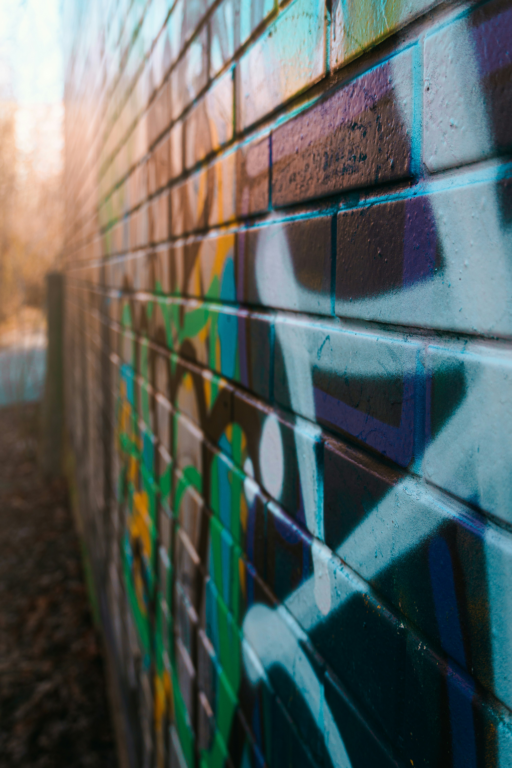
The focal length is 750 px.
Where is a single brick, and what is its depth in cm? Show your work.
Position in the image: (347, 137)
Opposite edges: (272, 195), (411, 87)
Apparent size = √((411 - 272)² + (195 - 87)²) = 176 px
Physical size ≈ 11.5 cm
Distance = focal length · physical size / apparent size = 750 · 11.5 / 176 = 49.0 cm
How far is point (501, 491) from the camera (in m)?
0.381
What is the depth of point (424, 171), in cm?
42.3
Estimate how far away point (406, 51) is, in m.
0.433
